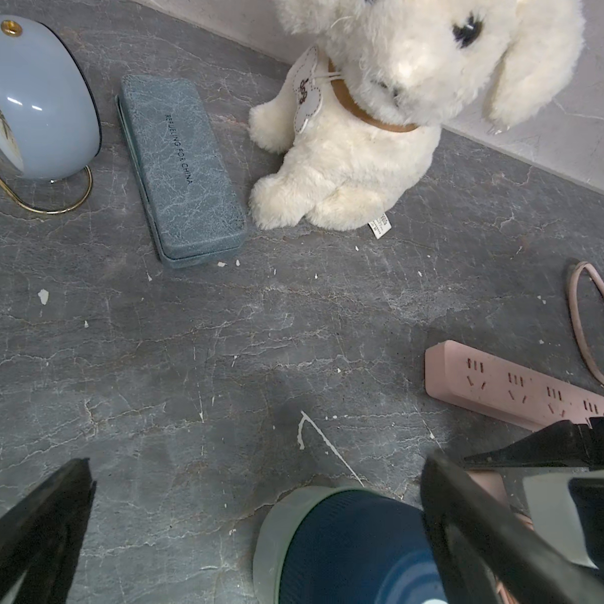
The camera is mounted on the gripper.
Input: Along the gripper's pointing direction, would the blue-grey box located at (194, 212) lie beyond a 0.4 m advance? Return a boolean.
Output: False
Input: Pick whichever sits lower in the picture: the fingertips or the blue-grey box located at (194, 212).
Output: The fingertips.
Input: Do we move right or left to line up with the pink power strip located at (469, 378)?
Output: Right.
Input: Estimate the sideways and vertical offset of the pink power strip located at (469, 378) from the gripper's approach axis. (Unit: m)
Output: Right 0.177 m, down 0.100 m.
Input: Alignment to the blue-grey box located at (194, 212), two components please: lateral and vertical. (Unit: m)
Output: Left 0.045 m, up 0.022 m.
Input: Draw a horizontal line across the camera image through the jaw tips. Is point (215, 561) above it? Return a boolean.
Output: False.
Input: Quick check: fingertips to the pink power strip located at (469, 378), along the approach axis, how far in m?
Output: 0.155 m.
